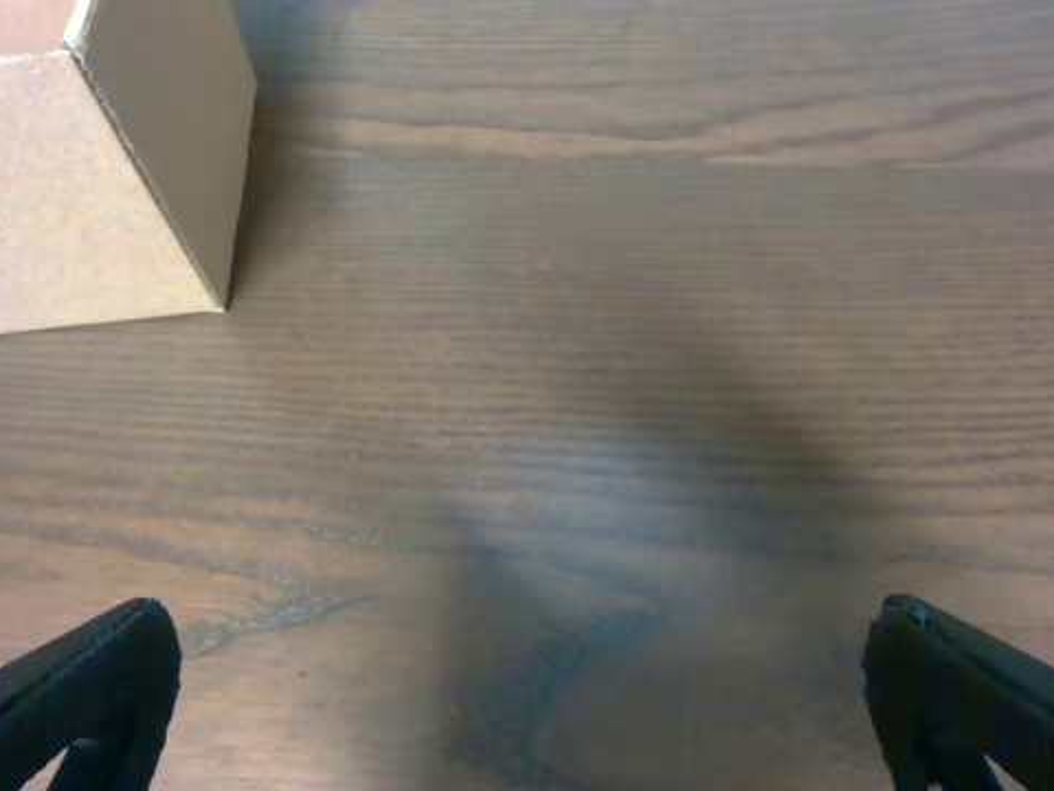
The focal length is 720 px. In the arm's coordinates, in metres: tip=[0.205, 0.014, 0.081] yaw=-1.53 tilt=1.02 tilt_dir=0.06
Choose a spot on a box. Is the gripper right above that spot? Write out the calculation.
Box: pixel (34, 121)
Where the gripper would land: (526, 751)
Offset right in the image ≈ -0.123 m
Offset up in the image ≈ 0.133 m
Image right, in the arm's axes = (cos(yaw), sin(yaw)) = (cos(-1.53), sin(-1.53)) = (0.041, -0.999)
Image up, in the arm's axes = (-sin(yaw), cos(yaw)) = (0.999, 0.041)
Move = offset right × image right + offset up × image up = -0.123 × (0.041, -0.999) + 0.133 × (0.999, 0.041) = (0.128, 0.128) m
New position = tip + move = (0.205, 0.014) + (0.128, 0.128) = (0.333, 0.142) m
Length of the move = √(0.128² + 0.128²) = 0.181 m
Lined up (within 0.02 m)? 0.181 ≥ 0.02, so no
